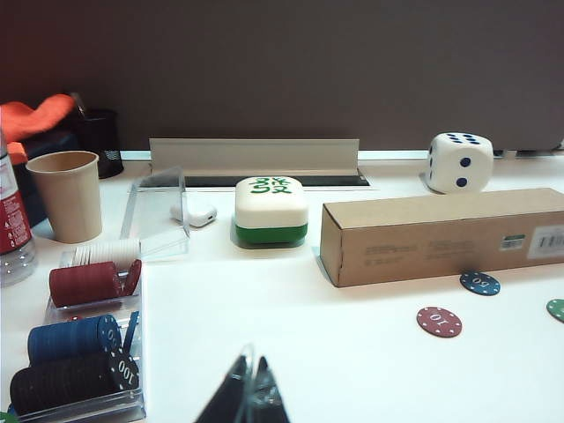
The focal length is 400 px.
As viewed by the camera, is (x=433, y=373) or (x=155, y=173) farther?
(x=155, y=173)

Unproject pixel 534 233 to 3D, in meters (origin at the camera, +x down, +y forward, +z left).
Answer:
(0.022, 0.429, -0.261)

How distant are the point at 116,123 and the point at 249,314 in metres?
0.480

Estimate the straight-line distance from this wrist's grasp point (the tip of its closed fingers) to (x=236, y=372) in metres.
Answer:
0.231

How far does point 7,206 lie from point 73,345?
181mm

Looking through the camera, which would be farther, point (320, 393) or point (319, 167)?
point (319, 167)

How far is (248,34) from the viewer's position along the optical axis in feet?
2.138

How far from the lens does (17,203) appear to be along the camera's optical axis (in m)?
0.391

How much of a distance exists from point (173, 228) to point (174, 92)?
292 mm

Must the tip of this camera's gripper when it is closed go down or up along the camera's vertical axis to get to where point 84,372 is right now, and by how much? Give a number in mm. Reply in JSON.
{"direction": "down", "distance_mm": 63}

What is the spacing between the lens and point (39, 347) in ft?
0.907

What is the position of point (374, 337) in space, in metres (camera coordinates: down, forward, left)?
(0.107, 0.344, -0.073)

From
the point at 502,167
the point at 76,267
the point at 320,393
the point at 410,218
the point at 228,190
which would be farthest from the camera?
the point at 502,167

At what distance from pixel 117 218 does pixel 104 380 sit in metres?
0.324

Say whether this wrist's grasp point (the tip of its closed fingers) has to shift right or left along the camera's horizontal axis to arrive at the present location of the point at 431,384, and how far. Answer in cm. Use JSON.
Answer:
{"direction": "right", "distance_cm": 11.5}

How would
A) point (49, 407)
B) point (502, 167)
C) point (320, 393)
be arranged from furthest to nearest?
point (502, 167), point (320, 393), point (49, 407)

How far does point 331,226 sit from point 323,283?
0.060 m

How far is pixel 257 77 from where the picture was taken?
2.249ft

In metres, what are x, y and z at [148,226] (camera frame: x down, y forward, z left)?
(0.018, 0.518, 0.182)

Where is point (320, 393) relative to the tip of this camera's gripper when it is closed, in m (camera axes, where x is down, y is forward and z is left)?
(0.093, 0.196, -0.031)

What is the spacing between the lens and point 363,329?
35.1 cm

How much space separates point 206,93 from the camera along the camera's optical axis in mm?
693

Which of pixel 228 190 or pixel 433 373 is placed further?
pixel 228 190

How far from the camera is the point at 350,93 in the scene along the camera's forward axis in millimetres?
711

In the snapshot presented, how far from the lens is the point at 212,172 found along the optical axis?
2.321ft

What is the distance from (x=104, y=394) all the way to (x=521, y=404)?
11.20 inches

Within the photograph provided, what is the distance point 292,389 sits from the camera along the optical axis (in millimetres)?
294
